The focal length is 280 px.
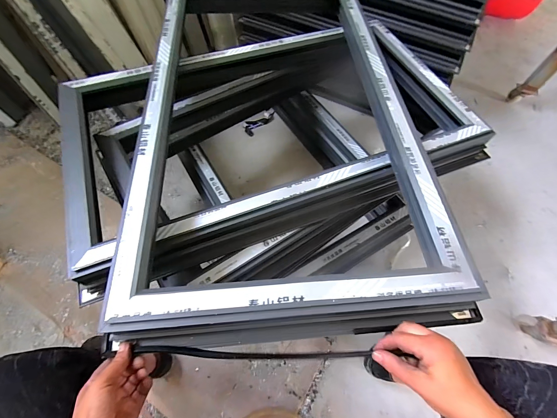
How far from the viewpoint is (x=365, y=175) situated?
576 millimetres

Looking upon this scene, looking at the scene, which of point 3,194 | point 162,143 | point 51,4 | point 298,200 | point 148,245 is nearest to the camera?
point 148,245

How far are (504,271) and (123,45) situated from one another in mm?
1585

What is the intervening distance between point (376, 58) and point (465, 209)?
2.582 feet

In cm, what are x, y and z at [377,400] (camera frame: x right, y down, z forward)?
(27.3, 52.6, 77.3)

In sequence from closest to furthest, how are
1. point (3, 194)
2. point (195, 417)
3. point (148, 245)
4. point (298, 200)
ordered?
point (148, 245)
point (298, 200)
point (195, 417)
point (3, 194)

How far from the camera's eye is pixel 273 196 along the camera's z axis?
0.53m

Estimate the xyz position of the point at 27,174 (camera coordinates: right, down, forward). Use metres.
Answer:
(-0.916, -0.126, 1.026)

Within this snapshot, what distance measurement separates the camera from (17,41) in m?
0.94

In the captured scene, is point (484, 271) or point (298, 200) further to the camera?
point (484, 271)

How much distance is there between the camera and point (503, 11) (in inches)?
67.33

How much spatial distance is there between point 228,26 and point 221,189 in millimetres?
977

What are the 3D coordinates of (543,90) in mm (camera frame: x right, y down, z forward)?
(1306, -585, 1385)

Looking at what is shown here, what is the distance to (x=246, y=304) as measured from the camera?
35.7 centimetres

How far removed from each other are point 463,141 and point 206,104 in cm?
65.1

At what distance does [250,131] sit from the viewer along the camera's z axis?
1.21 m

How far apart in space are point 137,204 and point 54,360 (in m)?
0.24

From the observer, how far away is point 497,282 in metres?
0.94

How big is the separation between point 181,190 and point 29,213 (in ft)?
1.71

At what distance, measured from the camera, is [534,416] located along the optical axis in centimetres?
34.9

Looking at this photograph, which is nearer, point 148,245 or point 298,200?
point 148,245

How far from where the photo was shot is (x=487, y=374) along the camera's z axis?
1.447ft

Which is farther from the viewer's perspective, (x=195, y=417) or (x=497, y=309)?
(x=497, y=309)
